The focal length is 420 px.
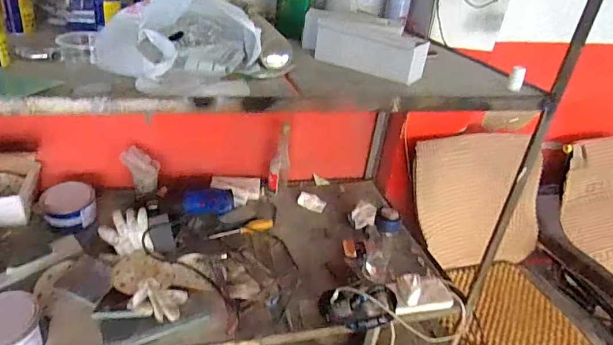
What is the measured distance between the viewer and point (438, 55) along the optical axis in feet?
3.320

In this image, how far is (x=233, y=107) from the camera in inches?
24.79

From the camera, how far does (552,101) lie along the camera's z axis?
2.739 ft

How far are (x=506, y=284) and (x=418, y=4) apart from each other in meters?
0.957

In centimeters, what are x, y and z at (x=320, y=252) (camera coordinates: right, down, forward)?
(3.7, 22.0, 117.7)

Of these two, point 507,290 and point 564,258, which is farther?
point 564,258

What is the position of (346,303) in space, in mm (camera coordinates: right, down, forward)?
(93, 310, 1023)

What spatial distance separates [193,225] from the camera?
119.7 centimetres

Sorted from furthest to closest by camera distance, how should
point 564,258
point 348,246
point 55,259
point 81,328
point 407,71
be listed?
point 564,258 → point 348,246 → point 55,259 → point 81,328 → point 407,71

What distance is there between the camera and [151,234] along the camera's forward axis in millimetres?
1128

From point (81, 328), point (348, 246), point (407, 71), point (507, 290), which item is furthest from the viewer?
point (507, 290)

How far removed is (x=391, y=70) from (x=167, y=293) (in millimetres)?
691

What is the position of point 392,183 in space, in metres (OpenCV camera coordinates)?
(0.296, 0.038, 1.476)

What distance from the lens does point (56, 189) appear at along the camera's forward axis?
1121 mm

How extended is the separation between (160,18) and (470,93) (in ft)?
2.359

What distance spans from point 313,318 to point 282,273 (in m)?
0.142

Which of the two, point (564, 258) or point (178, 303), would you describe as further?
point (564, 258)

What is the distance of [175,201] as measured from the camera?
1.199m

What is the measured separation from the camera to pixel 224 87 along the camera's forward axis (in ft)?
2.113

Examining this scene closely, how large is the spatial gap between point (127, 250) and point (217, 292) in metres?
0.266

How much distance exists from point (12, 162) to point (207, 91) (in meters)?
0.850

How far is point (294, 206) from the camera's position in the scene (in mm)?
1372
